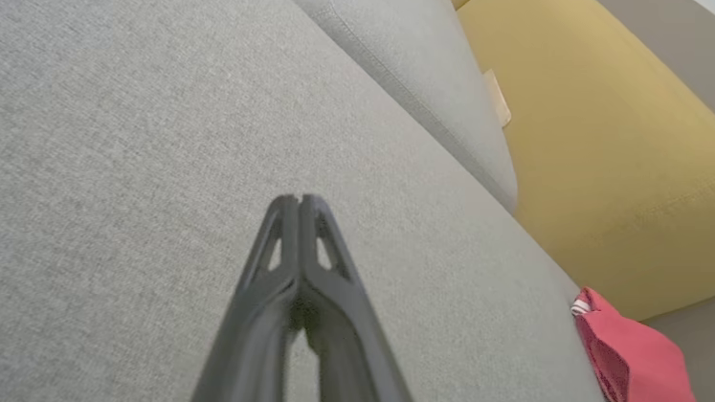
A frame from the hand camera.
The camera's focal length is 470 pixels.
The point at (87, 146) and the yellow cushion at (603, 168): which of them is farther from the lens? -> yellow cushion at (603, 168)
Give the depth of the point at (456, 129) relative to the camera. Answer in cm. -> 77.1
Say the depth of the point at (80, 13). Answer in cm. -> 19.5
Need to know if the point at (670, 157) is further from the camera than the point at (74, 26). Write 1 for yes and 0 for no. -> 1
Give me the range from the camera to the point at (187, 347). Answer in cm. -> 17.1
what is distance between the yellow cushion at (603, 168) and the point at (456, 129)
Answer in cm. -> 30.9
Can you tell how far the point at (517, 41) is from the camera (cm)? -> 130.5
